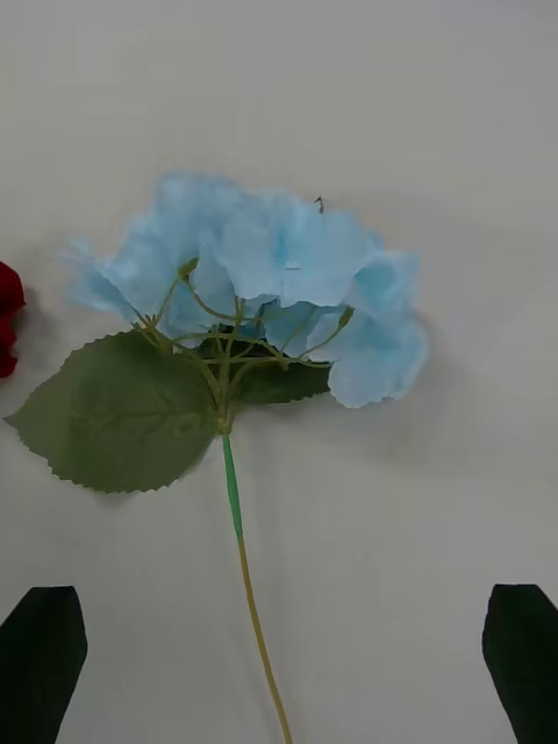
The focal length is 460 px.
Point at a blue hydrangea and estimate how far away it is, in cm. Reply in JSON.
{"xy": [301, 272], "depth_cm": 16.2}
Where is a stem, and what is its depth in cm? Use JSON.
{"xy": [231, 479], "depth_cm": 22.5}
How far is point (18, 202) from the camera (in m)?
0.316
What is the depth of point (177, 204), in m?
0.181
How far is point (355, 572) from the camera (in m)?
0.211
